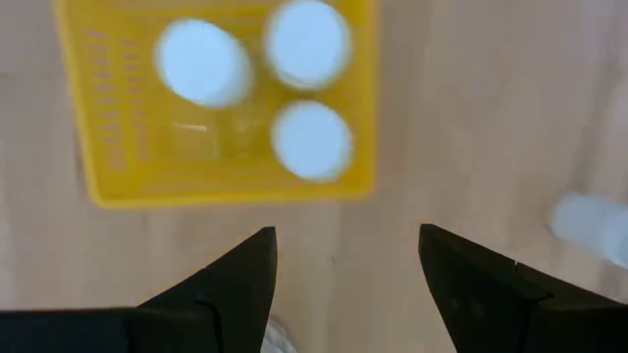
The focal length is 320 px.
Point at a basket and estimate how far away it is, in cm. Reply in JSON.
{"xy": [175, 153], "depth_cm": 22.0}
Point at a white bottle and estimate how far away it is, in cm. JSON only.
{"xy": [590, 220], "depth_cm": 21.8}
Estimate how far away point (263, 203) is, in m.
0.235
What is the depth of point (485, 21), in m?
0.221
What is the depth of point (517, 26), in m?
0.224
